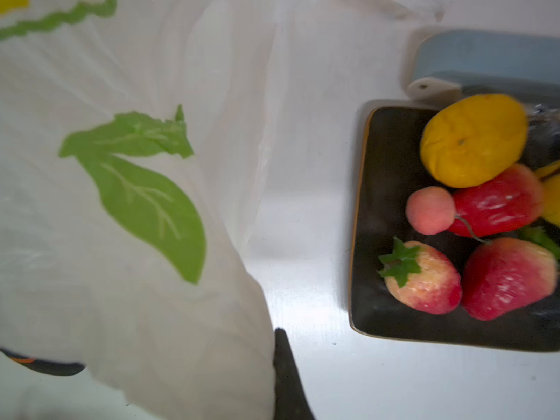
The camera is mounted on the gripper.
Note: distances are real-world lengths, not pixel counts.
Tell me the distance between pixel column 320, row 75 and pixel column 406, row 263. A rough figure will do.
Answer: 7 in
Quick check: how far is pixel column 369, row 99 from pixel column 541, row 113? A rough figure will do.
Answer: 6 in
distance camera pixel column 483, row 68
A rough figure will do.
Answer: 7 in
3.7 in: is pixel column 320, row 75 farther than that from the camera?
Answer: yes
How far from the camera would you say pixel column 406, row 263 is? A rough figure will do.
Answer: 8 in
